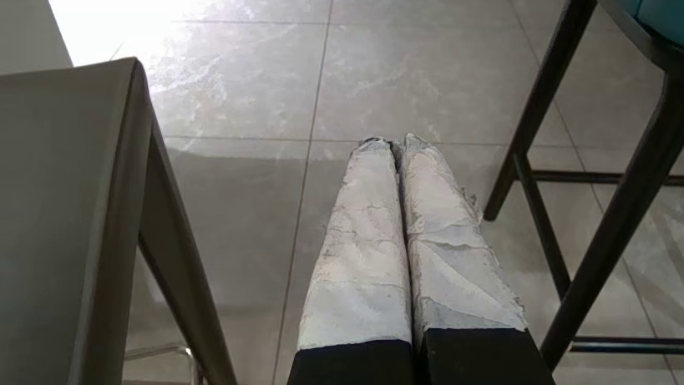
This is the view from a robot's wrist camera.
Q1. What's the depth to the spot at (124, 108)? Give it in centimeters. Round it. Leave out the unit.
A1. 35

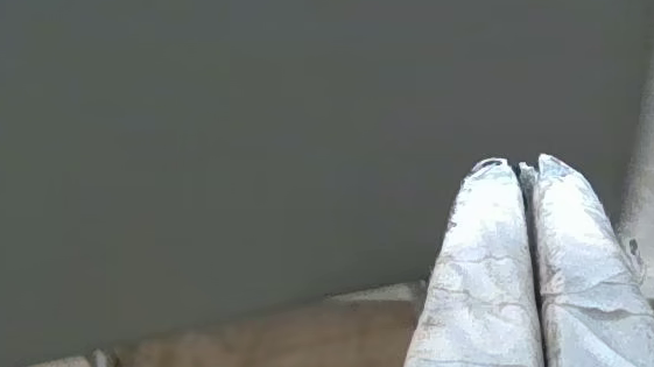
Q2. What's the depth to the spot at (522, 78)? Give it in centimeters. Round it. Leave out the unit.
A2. 26

